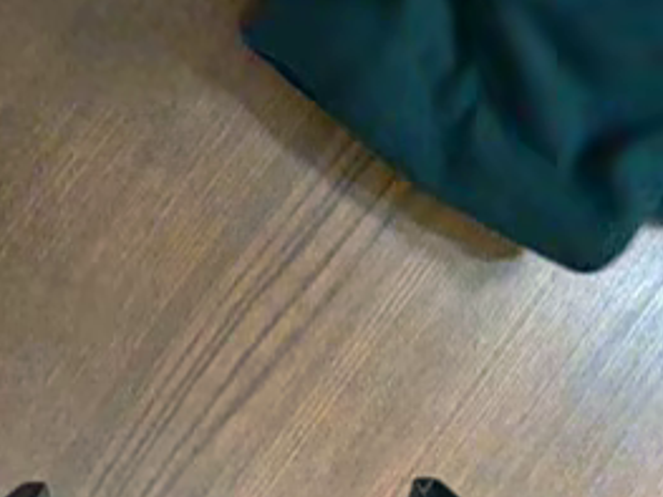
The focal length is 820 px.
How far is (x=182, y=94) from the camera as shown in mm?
290

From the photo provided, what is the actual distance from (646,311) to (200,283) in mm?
186

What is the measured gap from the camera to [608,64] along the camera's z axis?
335 millimetres

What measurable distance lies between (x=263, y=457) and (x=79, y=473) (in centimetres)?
6.8

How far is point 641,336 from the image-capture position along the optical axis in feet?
1.159

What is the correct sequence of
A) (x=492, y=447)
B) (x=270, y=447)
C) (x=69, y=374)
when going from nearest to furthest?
(x=69, y=374) < (x=270, y=447) < (x=492, y=447)

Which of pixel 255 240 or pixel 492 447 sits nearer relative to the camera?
pixel 255 240

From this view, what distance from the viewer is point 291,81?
0.301m

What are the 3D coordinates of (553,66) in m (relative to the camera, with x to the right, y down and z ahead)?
(0.084, -0.070, 0.326)

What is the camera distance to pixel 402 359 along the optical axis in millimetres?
323

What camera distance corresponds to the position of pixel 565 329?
0.343m

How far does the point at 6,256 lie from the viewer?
0.276 metres

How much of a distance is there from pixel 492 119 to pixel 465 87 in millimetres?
17

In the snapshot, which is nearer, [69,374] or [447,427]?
[69,374]

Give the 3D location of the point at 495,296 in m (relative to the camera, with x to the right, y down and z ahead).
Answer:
(0.063, 0.019, 0.332)

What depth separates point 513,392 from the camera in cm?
33.8

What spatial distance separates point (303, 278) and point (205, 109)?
0.237 feet

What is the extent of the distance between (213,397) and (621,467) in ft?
0.576

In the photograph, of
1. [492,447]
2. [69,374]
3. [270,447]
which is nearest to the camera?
[69,374]

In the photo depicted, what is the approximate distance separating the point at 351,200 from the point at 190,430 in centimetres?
10.4

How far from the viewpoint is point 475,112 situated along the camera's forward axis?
1.044ft

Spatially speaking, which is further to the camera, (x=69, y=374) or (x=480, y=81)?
(x=480, y=81)

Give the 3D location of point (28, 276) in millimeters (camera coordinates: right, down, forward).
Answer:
(-107, 10, 279)
